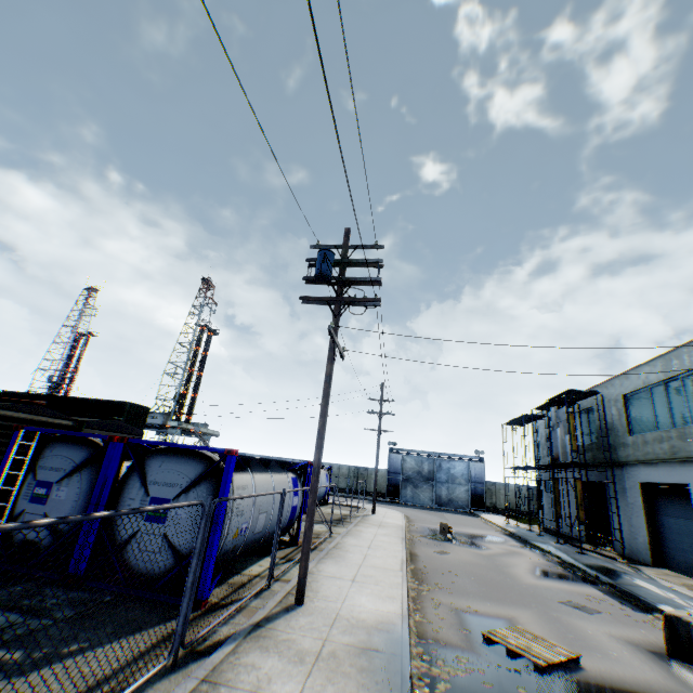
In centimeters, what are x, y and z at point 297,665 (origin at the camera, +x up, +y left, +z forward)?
(-485, 75, 527)

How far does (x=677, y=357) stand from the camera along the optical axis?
16344 millimetres

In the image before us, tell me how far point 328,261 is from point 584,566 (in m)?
17.2

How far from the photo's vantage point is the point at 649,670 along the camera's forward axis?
6840 millimetres

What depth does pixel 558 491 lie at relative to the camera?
2250 cm

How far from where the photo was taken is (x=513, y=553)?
57.5 feet

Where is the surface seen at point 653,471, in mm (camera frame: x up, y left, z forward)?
(-6401, -15712, 17734)

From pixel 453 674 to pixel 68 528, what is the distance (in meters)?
8.47

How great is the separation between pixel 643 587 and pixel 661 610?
2934 millimetres

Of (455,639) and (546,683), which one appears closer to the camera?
(546,683)

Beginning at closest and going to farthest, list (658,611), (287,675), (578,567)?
1. (287,675)
2. (658,611)
3. (578,567)

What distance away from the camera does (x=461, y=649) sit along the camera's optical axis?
683cm

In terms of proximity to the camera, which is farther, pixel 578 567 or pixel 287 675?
pixel 578 567

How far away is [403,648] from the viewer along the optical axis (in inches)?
243

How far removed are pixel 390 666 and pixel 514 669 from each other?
2.59 m

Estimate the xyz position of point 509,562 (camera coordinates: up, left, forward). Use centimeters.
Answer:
(-957, -722, 1534)

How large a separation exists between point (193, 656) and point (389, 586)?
5.86 metres

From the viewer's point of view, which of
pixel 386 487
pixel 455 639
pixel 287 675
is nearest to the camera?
pixel 287 675

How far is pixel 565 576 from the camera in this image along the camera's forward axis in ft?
45.7

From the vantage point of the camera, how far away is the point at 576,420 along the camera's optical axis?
2611cm

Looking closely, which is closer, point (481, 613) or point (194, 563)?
point (194, 563)

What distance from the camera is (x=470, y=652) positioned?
6742 millimetres

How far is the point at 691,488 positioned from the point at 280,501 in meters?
18.3
